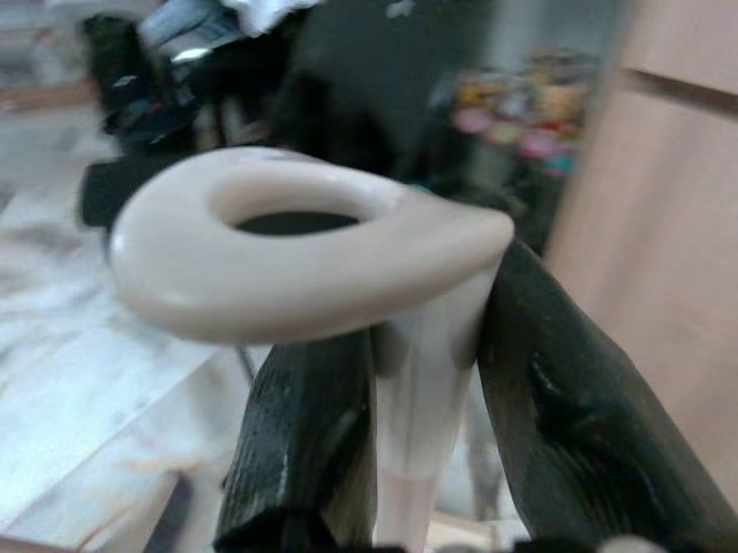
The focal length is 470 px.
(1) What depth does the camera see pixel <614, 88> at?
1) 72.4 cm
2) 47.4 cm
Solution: 2
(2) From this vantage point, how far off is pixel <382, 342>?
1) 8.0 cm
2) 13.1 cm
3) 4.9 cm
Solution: 1
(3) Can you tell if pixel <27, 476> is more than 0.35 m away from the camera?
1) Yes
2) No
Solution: 1
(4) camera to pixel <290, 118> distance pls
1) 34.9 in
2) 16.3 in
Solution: 1
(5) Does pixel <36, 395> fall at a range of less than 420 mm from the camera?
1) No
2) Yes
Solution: 1
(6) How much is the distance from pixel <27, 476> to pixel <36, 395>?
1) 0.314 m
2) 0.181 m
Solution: 2
